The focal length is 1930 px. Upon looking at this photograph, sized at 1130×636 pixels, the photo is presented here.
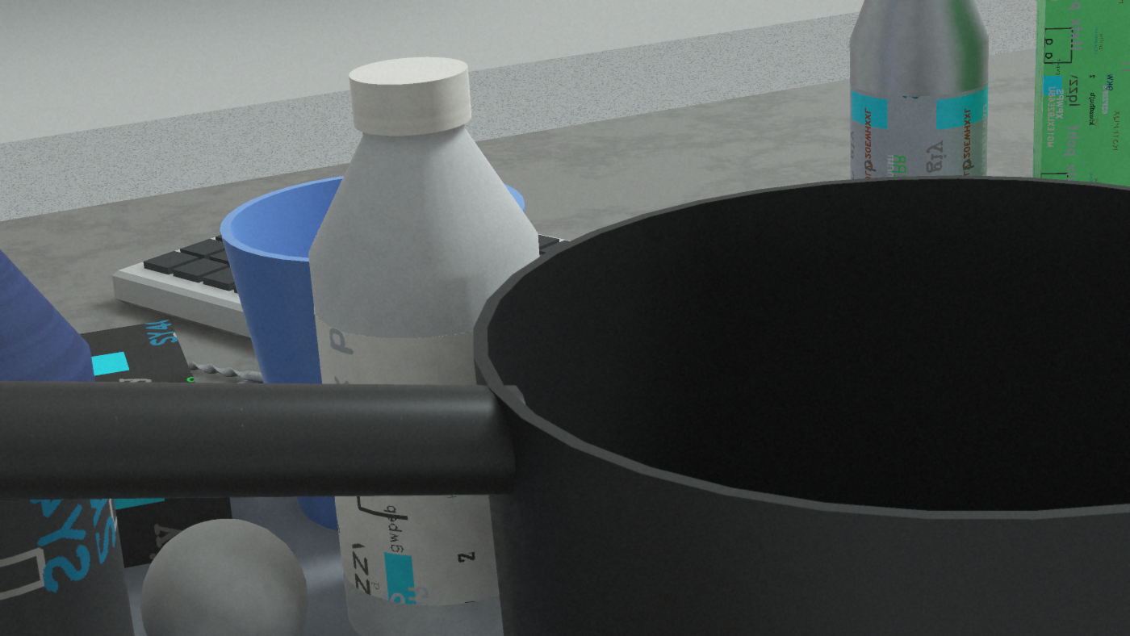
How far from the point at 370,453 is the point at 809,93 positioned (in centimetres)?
73.9

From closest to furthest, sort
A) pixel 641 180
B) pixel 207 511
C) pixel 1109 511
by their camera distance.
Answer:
pixel 1109 511
pixel 207 511
pixel 641 180

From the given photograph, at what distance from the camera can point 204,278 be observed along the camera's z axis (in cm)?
76.9

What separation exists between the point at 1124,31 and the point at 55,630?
406 millimetres

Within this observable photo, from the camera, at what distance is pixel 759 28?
5.731 meters

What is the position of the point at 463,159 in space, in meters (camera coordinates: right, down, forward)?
(-0.025, -0.040, 0.486)

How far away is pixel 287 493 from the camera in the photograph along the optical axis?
366mm

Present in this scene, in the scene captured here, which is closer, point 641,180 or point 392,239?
point 392,239

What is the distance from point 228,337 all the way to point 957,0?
304mm

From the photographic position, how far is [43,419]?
0.346m

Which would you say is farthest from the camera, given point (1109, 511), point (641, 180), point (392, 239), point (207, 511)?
point (641, 180)

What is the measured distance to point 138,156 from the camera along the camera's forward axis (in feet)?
15.567

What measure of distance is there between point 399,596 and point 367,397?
151mm

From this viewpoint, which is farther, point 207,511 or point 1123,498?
point 207,511

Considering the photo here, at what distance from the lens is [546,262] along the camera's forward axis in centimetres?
45.2

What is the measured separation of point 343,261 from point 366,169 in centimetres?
2.4

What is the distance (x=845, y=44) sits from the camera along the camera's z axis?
5.459 meters

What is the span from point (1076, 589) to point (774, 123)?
70.9 cm

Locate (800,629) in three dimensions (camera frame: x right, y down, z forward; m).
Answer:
(0.040, 0.053, 0.331)

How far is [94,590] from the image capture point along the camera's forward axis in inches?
17.07

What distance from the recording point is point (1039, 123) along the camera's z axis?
2.213 ft

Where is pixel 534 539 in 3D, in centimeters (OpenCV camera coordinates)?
(-0.6, 4.3, 37.4)

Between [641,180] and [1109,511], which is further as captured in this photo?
[641,180]
